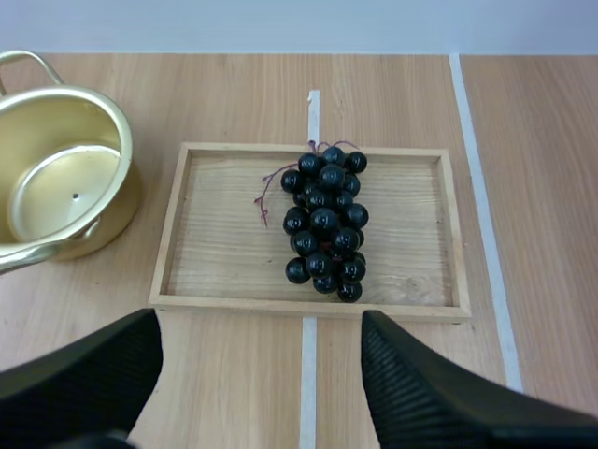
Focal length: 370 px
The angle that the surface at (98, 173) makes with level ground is 4°.
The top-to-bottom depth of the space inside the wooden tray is 1.6 cm.
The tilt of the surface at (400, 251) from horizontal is 0°.
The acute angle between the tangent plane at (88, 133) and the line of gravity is 11°.
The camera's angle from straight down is 23°.
